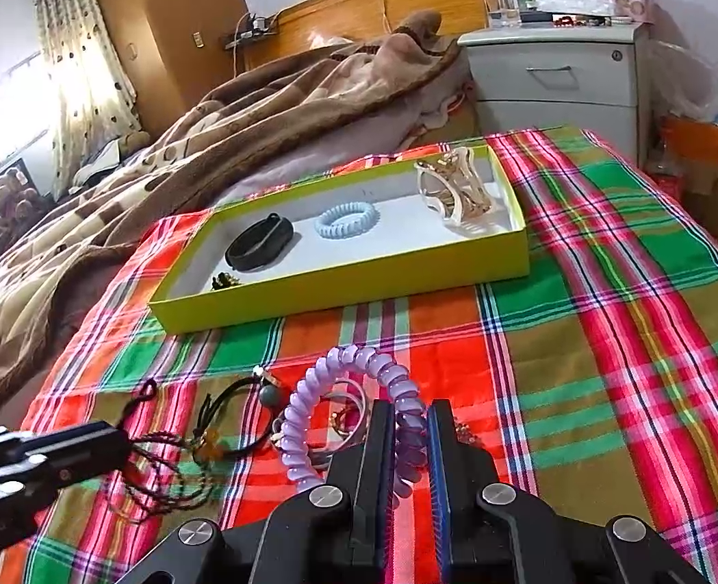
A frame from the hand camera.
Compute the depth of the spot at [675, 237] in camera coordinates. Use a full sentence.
The spot at [675, 237] appears at a camera distance of 8.8in.

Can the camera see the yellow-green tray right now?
yes

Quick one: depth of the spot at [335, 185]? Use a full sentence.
The camera sees the spot at [335, 185] at a depth of 15.1in.

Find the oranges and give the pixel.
No oranges in view, so I can't say.

